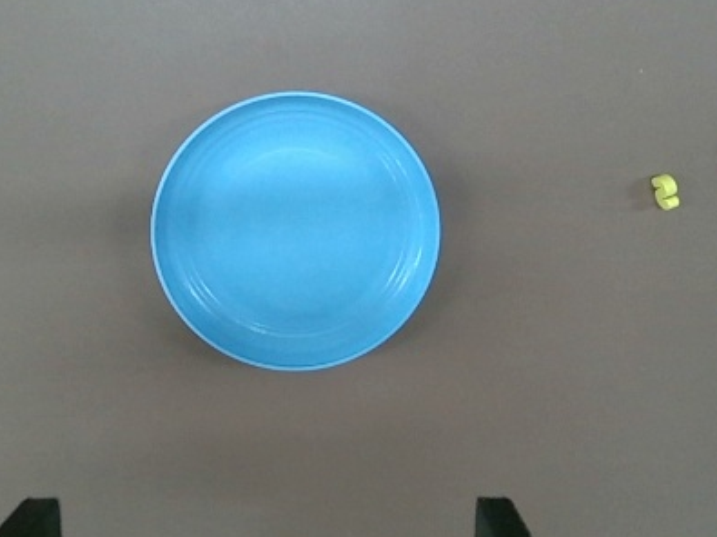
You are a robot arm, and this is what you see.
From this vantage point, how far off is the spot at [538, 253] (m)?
0.527 m
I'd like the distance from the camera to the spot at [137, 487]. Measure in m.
0.542 m
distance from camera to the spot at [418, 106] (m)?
0.486 m
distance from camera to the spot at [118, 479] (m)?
0.539 m
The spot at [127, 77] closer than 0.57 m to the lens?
Yep
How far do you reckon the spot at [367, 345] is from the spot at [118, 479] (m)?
0.224 m
